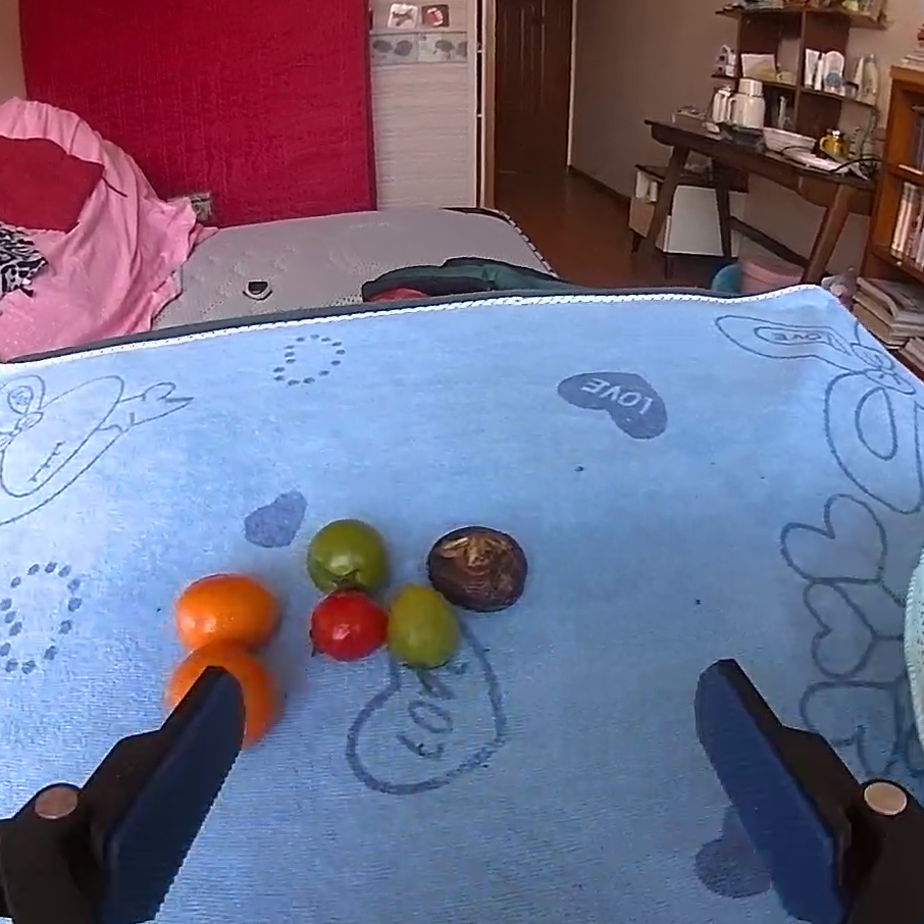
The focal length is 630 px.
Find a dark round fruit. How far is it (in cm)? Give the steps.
Pixel: (478, 567)
Endpoints: (429, 556), (526, 580)
Size in pixels = sqrt((526 - 429)**2 + (580 - 556)**2) = 100 px
True size ~ 4.1 cm
Depth = focal length * true size / size in pixels = 630 * 4.1 / 100 = 25.8 cm
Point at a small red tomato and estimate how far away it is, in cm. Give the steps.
Pixel: (349, 623)
Endpoints: (310, 625), (388, 625)
Size in pixels = 388 - 310 = 78 px
True size ~ 3.0 cm
Depth = focal length * true size / size in pixels = 630 * 3.0 / 78 = 24.2 cm
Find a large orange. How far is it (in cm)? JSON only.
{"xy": [218, 609], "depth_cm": 22.2}
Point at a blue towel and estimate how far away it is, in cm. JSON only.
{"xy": [478, 904], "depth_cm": 17.1}
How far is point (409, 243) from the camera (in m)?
1.760
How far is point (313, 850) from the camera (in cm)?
18.2
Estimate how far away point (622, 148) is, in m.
3.745
